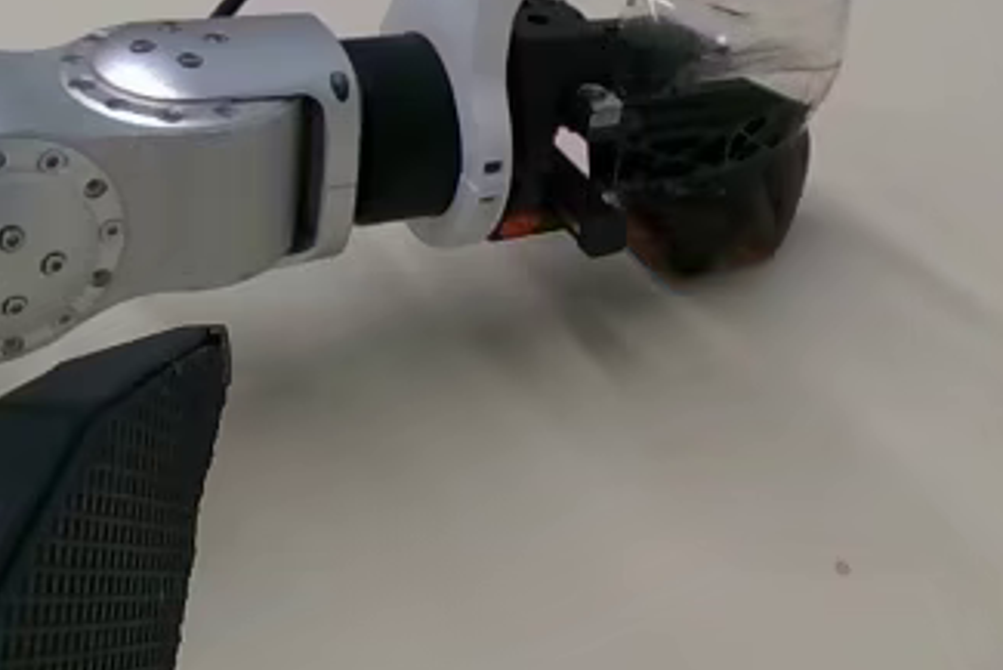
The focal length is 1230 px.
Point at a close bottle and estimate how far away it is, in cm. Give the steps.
Location: (736, 16)
Edge pixels: (626, 4), (842, 40)
Apparent span = sqrt((842 - 626)^2 + (40 - 4)^2) = 219 px
True span ≈ 6.5 cm
Depth = focal length * true span / apparent span = 1230 * 6.5 / 219 = 36.5 cm
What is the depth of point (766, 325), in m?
0.382
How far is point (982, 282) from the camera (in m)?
0.406
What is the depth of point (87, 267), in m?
0.267
